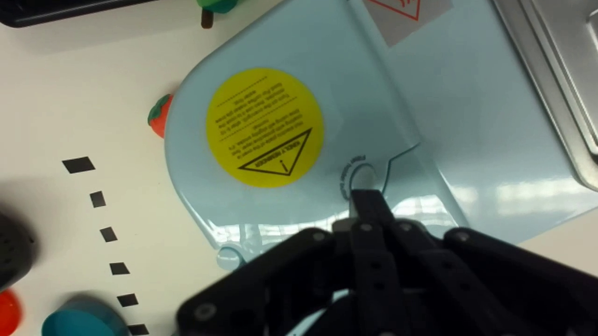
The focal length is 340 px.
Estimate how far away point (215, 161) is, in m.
0.193
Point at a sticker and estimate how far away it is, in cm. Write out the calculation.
Position in the image: (265, 127)
Edges: (265, 68), (265, 187)
Size in pixels = 187 - 68 = 119 px
True size ≈ 6.4 cm
Depth = focal length × true size / size in pixels = 340 × 6.4 / 119 = 18.3 cm
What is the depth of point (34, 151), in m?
0.433
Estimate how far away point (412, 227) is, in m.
0.127
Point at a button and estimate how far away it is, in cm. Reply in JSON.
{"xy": [364, 176], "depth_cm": 18.4}
